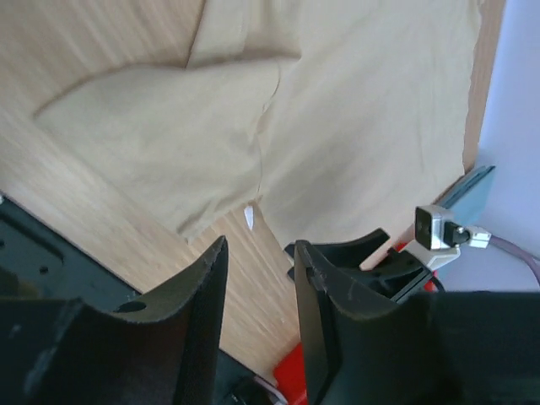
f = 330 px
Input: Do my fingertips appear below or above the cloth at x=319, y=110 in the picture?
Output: below
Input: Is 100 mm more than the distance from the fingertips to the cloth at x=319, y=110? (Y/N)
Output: N
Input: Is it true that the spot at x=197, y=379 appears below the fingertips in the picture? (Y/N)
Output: Y
